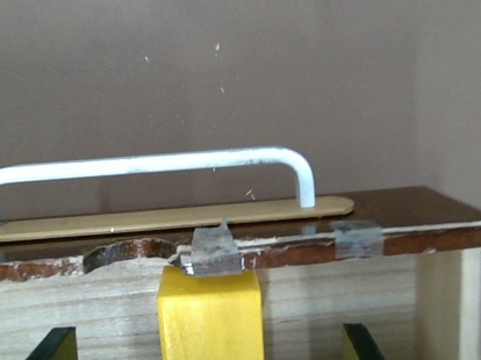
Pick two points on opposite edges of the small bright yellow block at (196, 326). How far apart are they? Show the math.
True size: about 4.7 cm
Edge pixels: (159, 328), (261, 323)
Apparent size = sqrt((261 - 159)^2 + (328 - 323)^2) = 102 px
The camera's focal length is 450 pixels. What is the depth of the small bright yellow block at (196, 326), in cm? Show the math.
Depth = focal length * true size / apparent size = 450 * 4.7 / 102 = 20.7 cm
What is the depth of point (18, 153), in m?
0.35
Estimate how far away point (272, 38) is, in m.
0.35
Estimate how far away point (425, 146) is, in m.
0.37
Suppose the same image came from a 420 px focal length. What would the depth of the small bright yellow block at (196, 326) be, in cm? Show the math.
Depth = focal length * true size / apparent size = 420 * 4.7 / 102 = 19.4 cm
